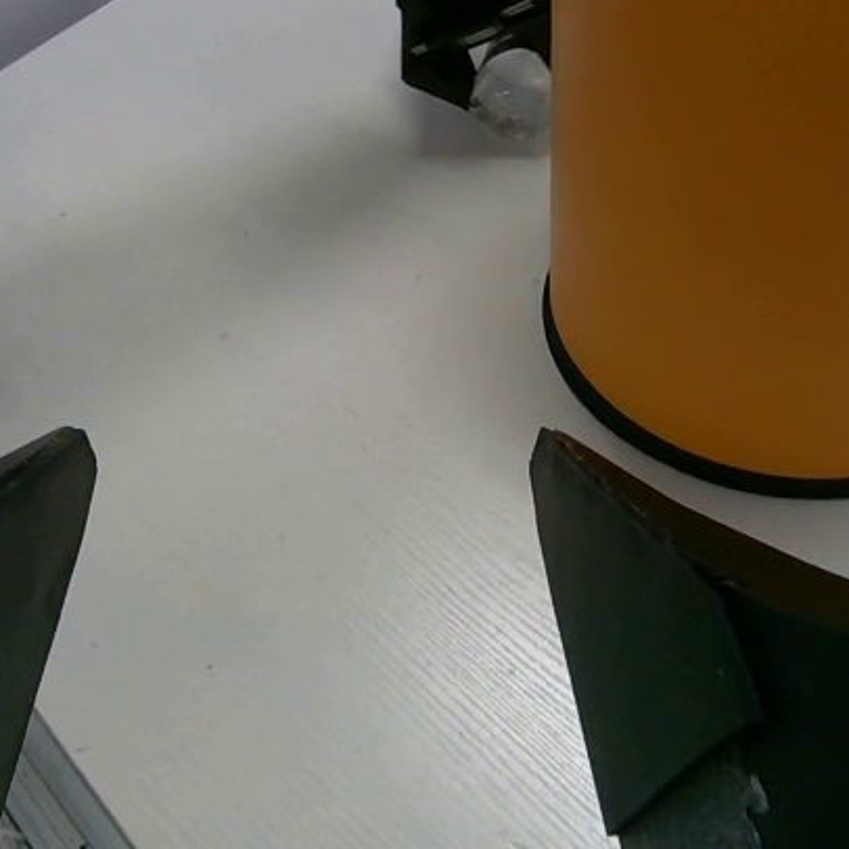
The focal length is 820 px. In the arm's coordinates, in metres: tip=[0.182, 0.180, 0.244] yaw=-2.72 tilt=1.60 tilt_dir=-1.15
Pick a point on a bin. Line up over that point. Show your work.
Bin: at (764, 201)
Where the gripper would land: (451, 778)
Error right in the picture: about 0.128 m
Error up in the picture: about 0.124 m
Picture right, in the arm's axes = (cos(yaw), sin(yaw)) = (cos(-2.72), sin(-2.72)) = (-0.912, -0.409)
Picture up, in the arm's axes = (-sin(yaw), cos(yaw)) = (0.409, -0.912)
Move = error right * picture right + error up * picture up = 0.128 * (-0.912, -0.409) + 0.124 * (0.409, -0.912) = (-0.066, -0.165) m
New position = tip + move = (0.182, 0.180) + (-0.066, -0.165) = (0.116, 0.015) m
Length of the move = sqrt((-0.066)^2 + (-0.165)^2) = 0.178 m
Lined up already (within 0.02 m)? 0.178 >= 0.02, so no
